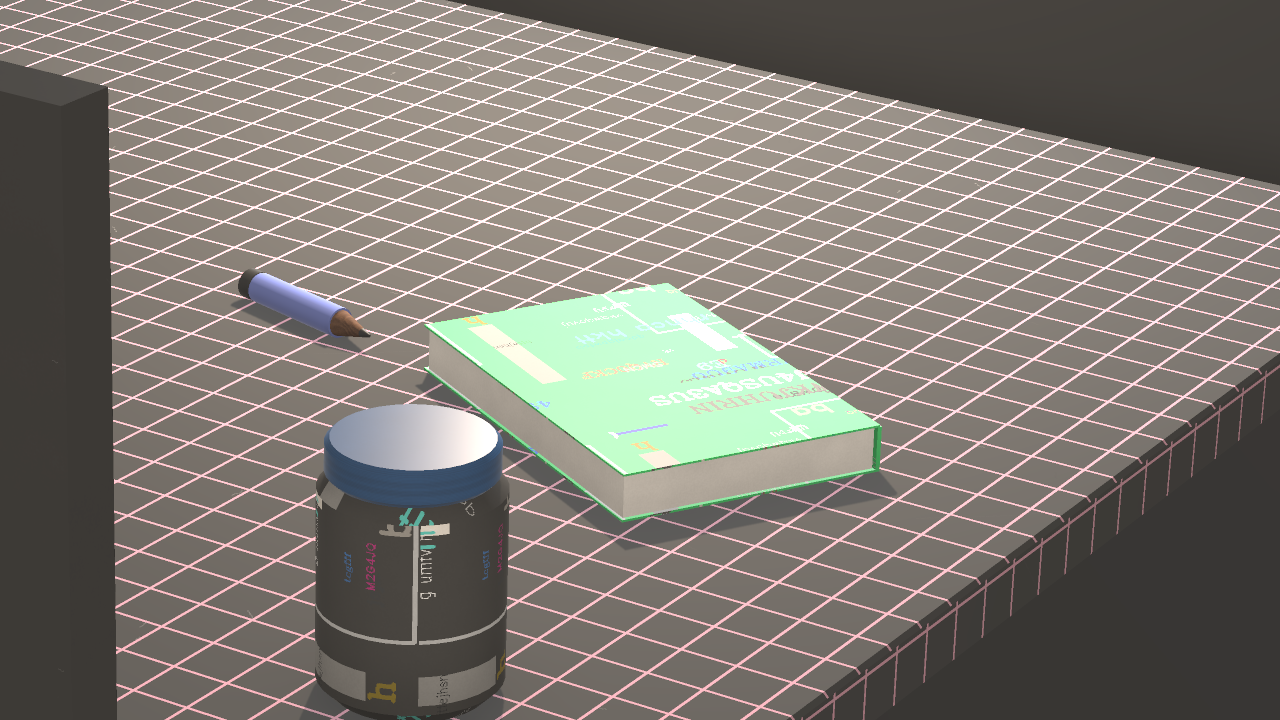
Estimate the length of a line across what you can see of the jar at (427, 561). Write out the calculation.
Real size ~ 7.1 cm
Edge pixels: (315, 560), (507, 563)
Size in pixels = sqrt((507 - 315)**2 + (563 - 560)**2) = 192 px
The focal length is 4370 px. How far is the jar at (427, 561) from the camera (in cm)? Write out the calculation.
Depth = focal length * real size / size in pixels = 4370 * 7.1 / 192 = 161.6 cm
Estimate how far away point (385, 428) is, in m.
1.625
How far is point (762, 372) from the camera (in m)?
1.904
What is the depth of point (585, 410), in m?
1.858
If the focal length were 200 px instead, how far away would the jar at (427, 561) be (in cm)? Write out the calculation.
Depth = focal length * real size / size in pixels = 200 * 7.1 / 192 = 7.4 cm
